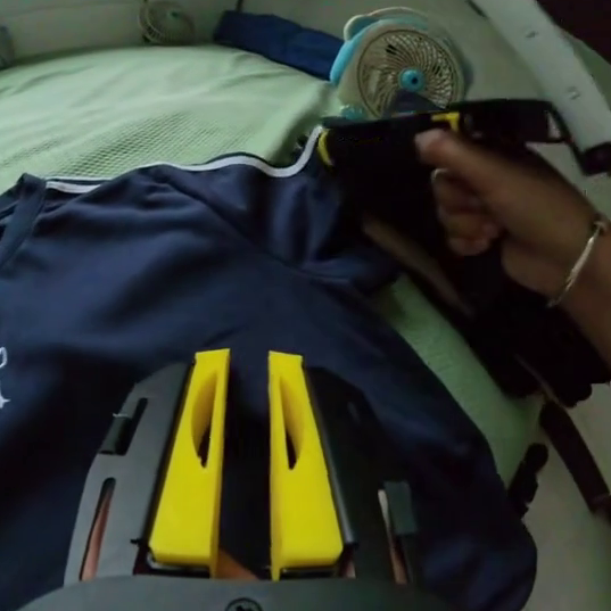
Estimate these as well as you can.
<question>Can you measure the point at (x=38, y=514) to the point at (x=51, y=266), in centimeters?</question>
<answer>17.9 centimeters</answer>
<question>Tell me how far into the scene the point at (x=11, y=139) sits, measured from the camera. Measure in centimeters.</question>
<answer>31.0 centimeters</answer>
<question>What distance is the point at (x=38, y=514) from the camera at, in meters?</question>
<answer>0.100 meters</answer>
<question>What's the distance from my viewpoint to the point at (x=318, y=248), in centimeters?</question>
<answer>30.4 centimeters</answer>
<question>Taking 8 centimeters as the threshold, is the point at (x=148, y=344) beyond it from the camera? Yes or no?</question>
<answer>Yes</answer>
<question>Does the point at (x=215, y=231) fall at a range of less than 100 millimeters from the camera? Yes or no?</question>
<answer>No</answer>
